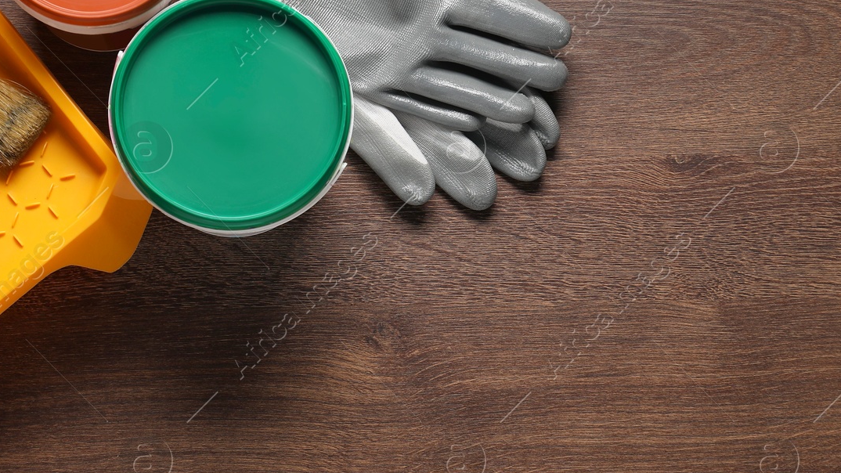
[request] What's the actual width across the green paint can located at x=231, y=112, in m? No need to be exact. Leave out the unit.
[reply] 0.14
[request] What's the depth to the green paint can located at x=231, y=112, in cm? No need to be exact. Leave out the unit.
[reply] 50
